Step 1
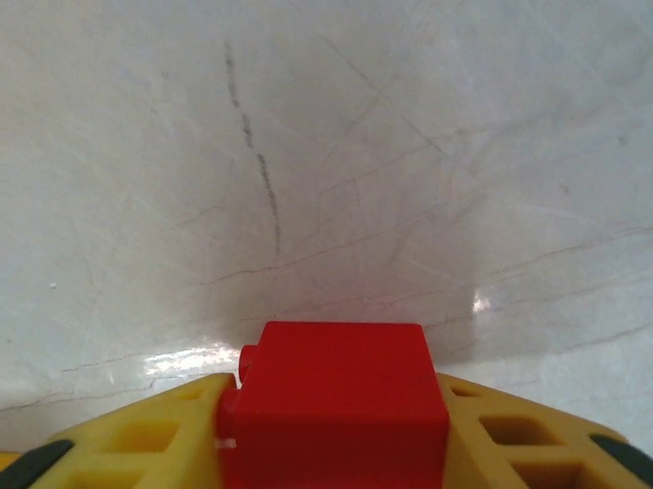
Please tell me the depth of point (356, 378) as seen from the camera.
79 mm
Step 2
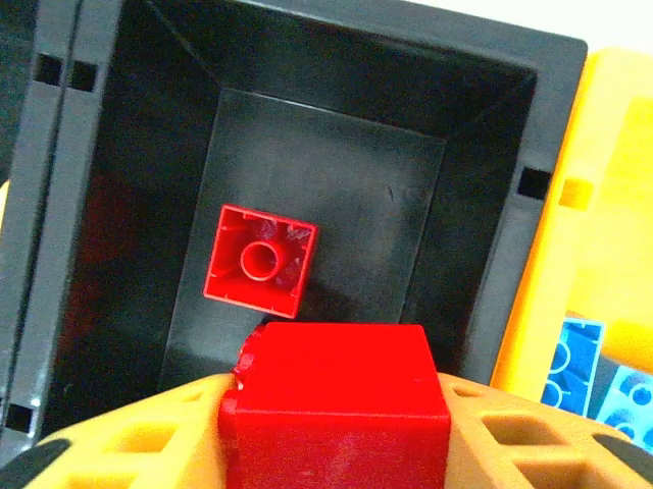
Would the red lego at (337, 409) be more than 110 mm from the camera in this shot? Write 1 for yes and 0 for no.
0
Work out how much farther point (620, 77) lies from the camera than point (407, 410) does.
21 mm
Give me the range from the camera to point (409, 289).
169 mm
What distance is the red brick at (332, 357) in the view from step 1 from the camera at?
85 mm
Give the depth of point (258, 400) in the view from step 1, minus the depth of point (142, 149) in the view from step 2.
-47 mm
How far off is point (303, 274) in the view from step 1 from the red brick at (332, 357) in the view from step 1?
21 mm
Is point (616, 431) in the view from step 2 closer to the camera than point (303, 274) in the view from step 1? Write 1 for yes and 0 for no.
1
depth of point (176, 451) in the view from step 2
60 mm
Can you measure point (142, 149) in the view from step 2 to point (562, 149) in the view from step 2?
114 mm
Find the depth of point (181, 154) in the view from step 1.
87 mm
